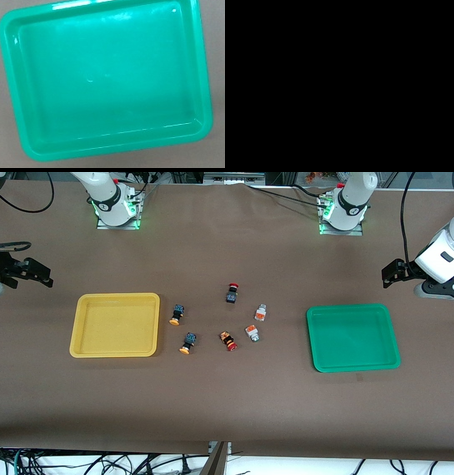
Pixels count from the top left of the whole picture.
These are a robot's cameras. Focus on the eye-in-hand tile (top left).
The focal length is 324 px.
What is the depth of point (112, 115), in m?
0.578
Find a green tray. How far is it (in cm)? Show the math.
Location: (103, 72)
Edge pixels: (6, 79), (205, 51)
Span in the image = √((205 − 6)² + (79 − 51)²) = 201 px
Real span ≈ 33.4 cm
Distance from the camera = focal length × real span ÷ span in the image = 324 × 33.4 ÷ 201 = 53.8 cm
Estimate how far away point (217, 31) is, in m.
0.547
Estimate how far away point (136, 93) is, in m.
0.569
